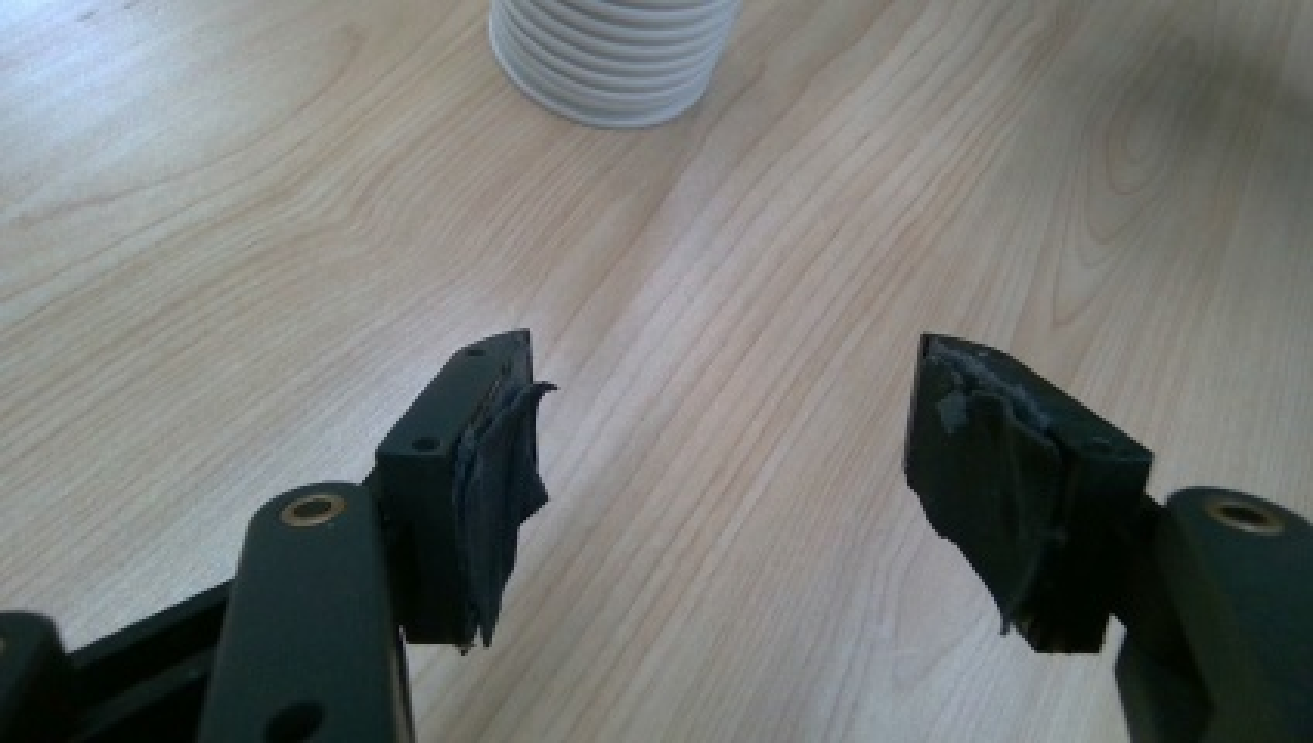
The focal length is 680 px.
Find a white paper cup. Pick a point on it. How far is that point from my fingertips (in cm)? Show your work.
Where the fingertips would meet: at (716, 383), depth ≈ 11.2 cm
White paper cup: at (614, 60), depth ≈ 18.2 cm
Forward = object depth - fingertip depth = 18.2 - 11.2 = 7.0 cm
Right of the fingertips ≈ -2.1 cm
Down from the fingertips ≈ -8.7 cm
Total distance = √(forward² + right² + down²) = √(7.0² + (-2.1)² + (-8.7)²) = 11.4 cm
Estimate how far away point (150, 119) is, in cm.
17.0
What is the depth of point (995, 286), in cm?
21.4
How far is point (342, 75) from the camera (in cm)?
18.9
